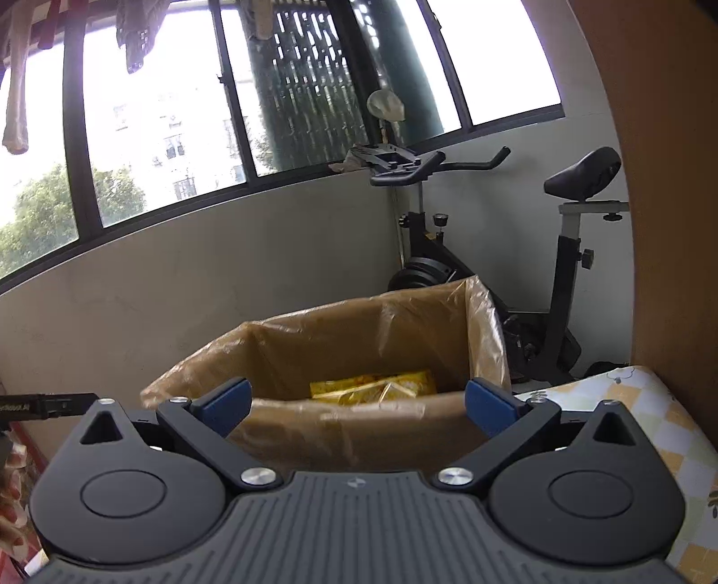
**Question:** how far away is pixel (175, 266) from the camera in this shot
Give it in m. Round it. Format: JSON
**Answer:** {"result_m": 1.09}

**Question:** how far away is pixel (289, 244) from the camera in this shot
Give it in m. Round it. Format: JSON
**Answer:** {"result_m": 1.34}

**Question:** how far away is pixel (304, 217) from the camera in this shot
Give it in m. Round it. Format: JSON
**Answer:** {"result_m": 1.36}

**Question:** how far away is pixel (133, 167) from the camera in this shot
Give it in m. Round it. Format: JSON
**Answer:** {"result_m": 1.12}

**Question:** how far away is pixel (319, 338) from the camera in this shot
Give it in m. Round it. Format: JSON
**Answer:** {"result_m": 0.39}

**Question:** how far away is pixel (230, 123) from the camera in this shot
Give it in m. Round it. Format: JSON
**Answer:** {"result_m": 1.32}

